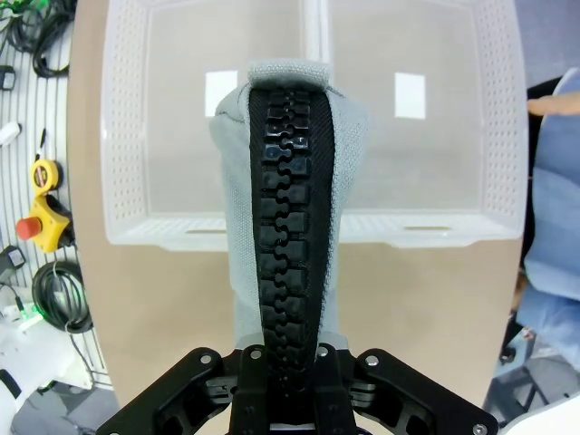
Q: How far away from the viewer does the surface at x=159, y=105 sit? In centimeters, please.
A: 34.2 centimeters.
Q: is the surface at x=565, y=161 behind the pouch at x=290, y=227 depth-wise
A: yes
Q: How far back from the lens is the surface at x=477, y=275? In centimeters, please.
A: The depth is 37.0 centimeters.
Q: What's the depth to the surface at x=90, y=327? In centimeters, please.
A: Looks like 53.1 centimeters.
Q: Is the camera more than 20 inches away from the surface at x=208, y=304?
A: no
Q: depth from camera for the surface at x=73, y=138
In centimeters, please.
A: The surface at x=73, y=138 sits about 35.5 centimeters away.
